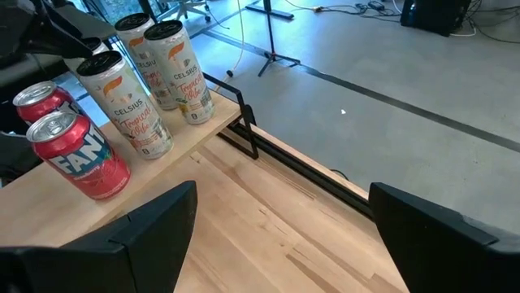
Which side edge of the image, right or left, would the silver can located at (93, 43) reach first if pushed sideways along the shortest route out?
A: right
B: left
B
If the photo were rotated a quarter turn counterclockwise, would the red can located at (44, 98) end up nearer the bottom or top?
A: bottom
B: top
A
